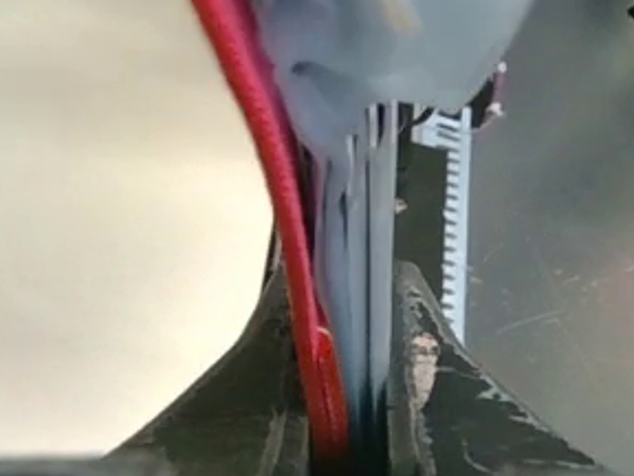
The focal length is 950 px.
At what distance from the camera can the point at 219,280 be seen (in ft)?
1.900

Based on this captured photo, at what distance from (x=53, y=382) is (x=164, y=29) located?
10.63 inches

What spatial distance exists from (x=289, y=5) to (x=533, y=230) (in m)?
0.618

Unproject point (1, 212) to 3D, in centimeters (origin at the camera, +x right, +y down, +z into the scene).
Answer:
(-18.2, -1.5, 56.0)

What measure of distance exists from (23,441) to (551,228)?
1.247 feet

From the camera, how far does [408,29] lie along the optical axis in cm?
7.5

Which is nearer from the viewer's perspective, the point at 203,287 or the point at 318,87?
the point at 318,87

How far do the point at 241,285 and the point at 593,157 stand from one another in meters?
0.311

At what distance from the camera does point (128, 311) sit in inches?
21.73

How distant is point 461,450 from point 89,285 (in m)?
0.495

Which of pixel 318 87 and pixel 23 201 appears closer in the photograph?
pixel 318 87

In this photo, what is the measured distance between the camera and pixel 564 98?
0.755 metres

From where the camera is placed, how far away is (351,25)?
7.5 centimetres

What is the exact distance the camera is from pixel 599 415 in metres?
0.607

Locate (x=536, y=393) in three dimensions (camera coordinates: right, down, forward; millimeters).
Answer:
(138, 97, 601)

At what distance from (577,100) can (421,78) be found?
71.7 centimetres

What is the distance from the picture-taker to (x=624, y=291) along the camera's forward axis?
0.666 meters

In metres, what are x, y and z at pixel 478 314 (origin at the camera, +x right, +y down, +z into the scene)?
(0.106, 0.049, 0.621)

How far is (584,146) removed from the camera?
2.405 feet

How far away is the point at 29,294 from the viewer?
0.540m
